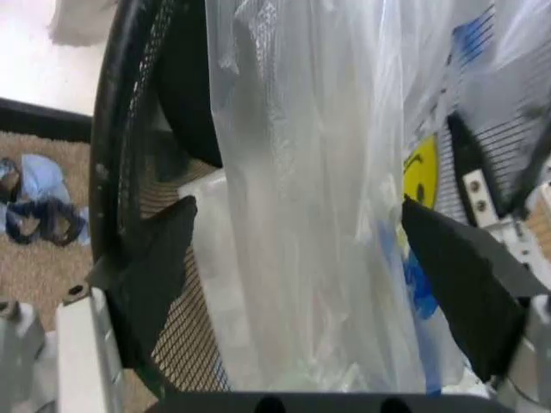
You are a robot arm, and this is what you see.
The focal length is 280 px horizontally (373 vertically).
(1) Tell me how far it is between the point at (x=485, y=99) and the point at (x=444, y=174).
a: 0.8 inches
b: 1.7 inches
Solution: b
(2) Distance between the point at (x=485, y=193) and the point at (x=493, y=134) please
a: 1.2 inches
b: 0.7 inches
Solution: a
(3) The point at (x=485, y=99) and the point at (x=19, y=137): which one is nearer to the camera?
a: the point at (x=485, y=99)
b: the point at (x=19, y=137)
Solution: a
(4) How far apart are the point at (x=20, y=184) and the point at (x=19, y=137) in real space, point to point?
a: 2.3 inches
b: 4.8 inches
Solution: a
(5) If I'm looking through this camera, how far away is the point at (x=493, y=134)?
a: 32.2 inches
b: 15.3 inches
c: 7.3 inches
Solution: c
